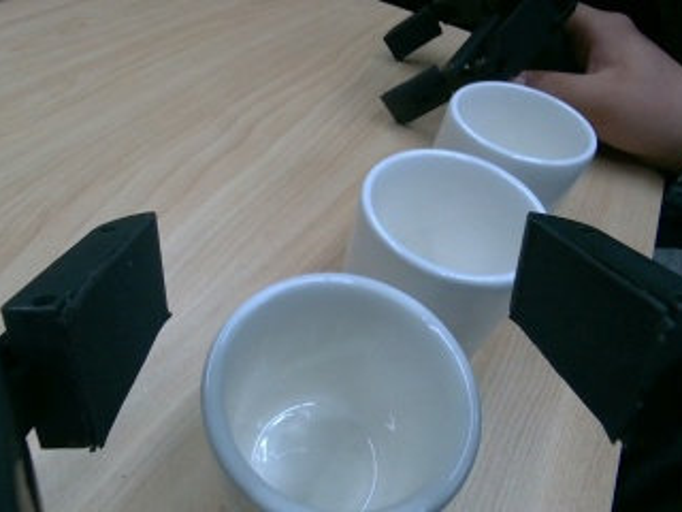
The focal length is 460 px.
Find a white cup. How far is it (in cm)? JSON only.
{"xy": [510, 124], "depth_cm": 21.9}
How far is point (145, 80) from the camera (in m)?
0.313
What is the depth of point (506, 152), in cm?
17.8
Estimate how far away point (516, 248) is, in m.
0.160
